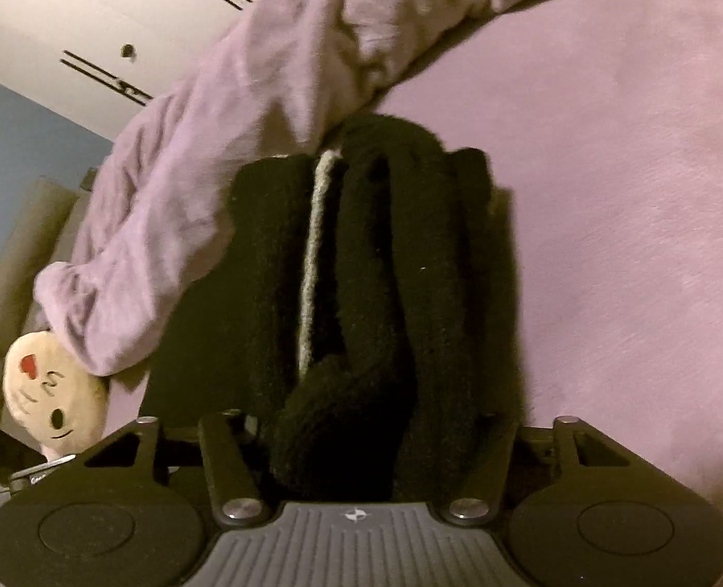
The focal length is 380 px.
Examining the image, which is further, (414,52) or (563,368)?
(414,52)

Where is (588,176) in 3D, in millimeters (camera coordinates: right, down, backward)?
(96, -51, -137)

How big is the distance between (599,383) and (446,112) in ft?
0.615

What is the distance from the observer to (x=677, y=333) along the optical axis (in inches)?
3.71

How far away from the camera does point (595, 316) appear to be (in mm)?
119

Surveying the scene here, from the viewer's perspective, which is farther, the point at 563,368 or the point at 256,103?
the point at 256,103

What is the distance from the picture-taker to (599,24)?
0.148m

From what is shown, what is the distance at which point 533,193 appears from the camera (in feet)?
0.514

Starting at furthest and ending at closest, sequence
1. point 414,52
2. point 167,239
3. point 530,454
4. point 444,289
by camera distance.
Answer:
point 167,239 > point 414,52 > point 444,289 > point 530,454

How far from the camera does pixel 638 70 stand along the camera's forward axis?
0.125m

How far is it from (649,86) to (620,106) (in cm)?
2.1

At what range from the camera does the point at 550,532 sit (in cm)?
4.6

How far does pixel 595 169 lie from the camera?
135 millimetres

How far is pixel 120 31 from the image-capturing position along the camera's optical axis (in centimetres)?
131.8

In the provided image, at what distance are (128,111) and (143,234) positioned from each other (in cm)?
202.5

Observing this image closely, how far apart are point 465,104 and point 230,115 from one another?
7.93 inches

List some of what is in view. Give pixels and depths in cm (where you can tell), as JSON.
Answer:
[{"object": "pale strip", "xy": [312, 256]}, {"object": "crumpled pink blanket", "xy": [186, 189], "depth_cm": 33.5}, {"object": "round emoji pillow", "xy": [52, 390], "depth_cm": 59.5}]

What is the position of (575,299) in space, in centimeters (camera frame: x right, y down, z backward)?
(8.0, 0.2, -12.7)
